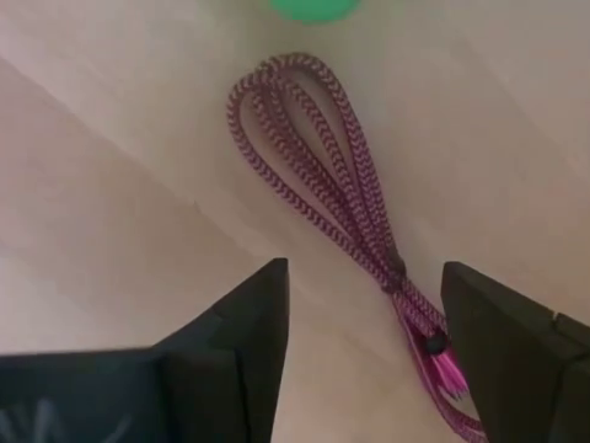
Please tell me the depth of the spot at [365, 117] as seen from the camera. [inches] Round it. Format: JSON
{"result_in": 5}
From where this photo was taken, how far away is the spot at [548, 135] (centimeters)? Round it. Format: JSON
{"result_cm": 12}
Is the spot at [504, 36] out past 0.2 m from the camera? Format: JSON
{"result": false}
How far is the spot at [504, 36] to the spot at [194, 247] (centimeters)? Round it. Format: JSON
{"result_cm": 11}
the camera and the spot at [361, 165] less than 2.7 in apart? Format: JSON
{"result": false}
